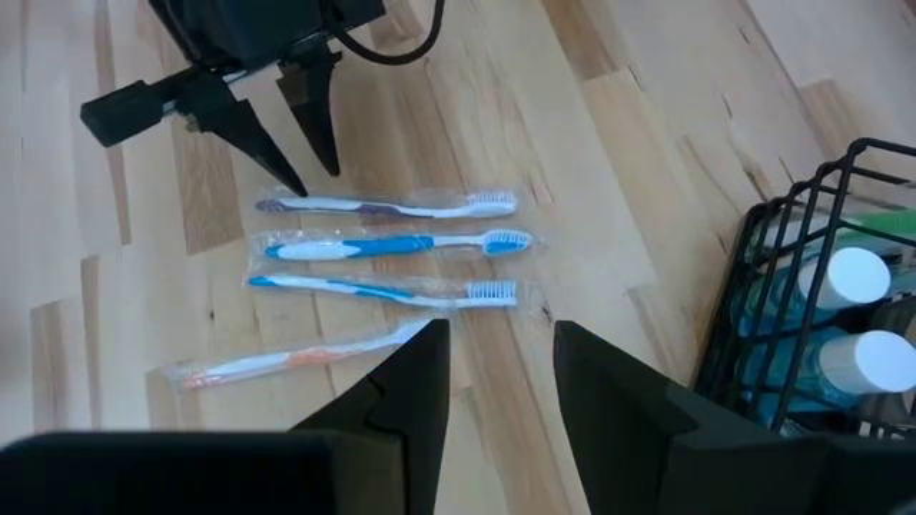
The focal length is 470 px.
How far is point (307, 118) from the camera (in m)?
0.301
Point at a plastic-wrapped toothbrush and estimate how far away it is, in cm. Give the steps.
Position in the image: (488, 205)
Edges: (262, 211), (517, 203)
Size in pixels = sqrt((517 - 262)^2 + (211 - 203)^2) = 255 px
Physical size: about 18.6 cm
Distance from the camera = focal length * physical size / size in pixels = 470 * 18.6 / 255 = 34.3 cm
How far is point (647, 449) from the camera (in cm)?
6.3
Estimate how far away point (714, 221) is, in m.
0.295
